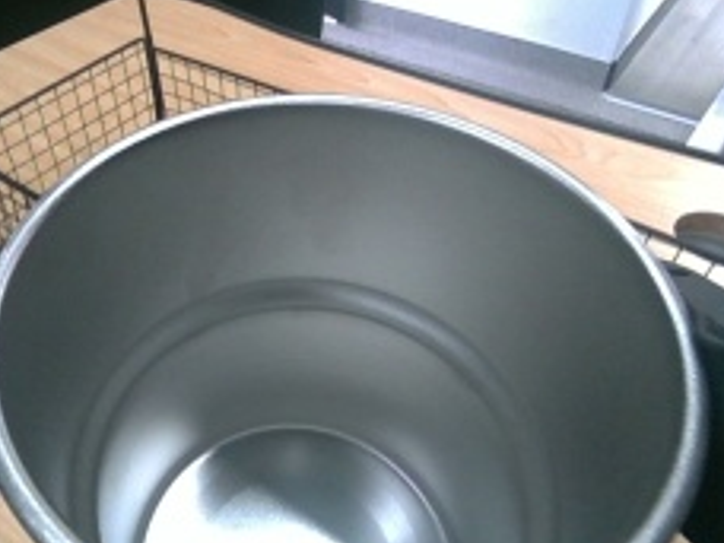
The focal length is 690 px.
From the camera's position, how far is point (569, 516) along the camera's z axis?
0.294 feet

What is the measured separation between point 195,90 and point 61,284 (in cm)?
46.9

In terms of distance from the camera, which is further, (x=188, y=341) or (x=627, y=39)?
(x=627, y=39)

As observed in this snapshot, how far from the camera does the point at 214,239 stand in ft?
0.35

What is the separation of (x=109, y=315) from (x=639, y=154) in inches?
18.25

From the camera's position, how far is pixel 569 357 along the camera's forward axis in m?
0.10

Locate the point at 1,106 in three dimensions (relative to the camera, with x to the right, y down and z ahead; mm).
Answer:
(-276, -127, 489)

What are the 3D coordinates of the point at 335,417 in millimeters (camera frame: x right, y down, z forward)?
(-5, 26, 126)

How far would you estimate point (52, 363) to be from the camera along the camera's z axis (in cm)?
8.3

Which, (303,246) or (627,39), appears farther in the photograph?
(627,39)

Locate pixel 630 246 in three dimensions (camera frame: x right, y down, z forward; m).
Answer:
(0.031, -0.003, 0.087)

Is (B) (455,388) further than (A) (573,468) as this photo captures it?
Yes

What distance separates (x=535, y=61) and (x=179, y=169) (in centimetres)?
204.8

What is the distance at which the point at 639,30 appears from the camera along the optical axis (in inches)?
79.65

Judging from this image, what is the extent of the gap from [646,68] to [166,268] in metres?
2.17

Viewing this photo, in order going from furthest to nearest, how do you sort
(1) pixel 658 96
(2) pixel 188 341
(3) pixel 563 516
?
(1) pixel 658 96 > (2) pixel 188 341 > (3) pixel 563 516

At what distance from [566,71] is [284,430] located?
6.598 ft

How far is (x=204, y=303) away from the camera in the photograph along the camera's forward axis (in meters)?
0.11

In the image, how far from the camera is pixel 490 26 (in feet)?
6.67

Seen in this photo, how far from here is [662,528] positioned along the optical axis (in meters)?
0.07

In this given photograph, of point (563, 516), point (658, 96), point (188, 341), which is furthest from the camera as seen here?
point (658, 96)

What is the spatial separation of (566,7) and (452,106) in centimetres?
156.2

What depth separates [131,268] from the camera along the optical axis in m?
0.10
